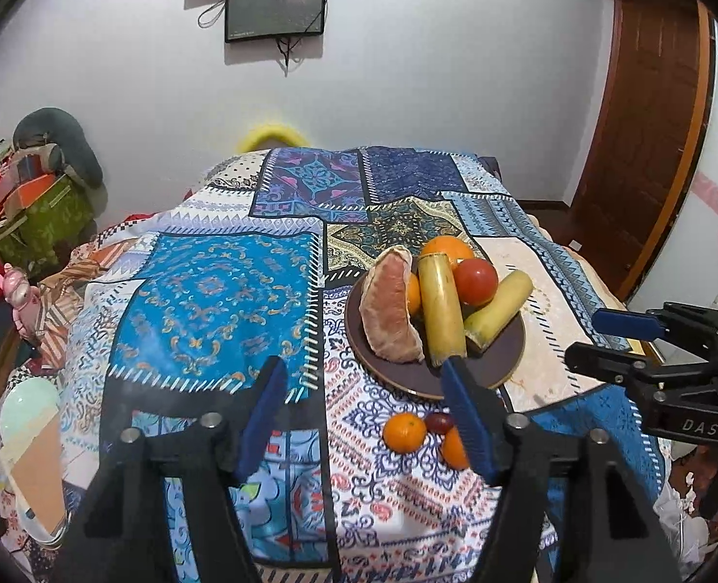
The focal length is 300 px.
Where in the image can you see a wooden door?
(652,132)

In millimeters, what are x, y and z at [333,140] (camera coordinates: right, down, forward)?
(-119, -692, 1250)

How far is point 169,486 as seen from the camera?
17.1cm

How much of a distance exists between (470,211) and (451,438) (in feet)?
1.409

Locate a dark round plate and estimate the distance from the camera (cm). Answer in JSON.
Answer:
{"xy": [414, 385], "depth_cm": 24.9}

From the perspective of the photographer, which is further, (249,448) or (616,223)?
(616,223)

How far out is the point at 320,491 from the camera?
18.8cm

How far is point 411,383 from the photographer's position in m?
0.249

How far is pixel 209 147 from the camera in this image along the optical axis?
1.097m

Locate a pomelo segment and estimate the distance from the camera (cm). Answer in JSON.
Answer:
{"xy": [390, 307], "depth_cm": 25.5}

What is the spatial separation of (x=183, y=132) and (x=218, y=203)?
948 mm

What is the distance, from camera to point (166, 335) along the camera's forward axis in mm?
250

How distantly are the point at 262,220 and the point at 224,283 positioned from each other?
158mm

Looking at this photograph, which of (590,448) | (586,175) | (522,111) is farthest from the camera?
(586,175)

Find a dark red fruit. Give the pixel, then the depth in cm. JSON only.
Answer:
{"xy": [438, 423], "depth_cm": 22.4}

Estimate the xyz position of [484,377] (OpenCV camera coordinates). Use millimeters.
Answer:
(118, 81, 256)

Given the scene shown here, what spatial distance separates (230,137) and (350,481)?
1340 mm

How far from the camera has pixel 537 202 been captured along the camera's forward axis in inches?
72.24

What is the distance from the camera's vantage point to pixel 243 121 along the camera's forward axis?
3.502ft

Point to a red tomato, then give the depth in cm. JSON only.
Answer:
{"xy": [475, 282], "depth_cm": 27.2}

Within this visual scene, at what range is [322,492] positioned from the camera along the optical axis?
18.7cm

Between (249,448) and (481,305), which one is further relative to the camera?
(481,305)
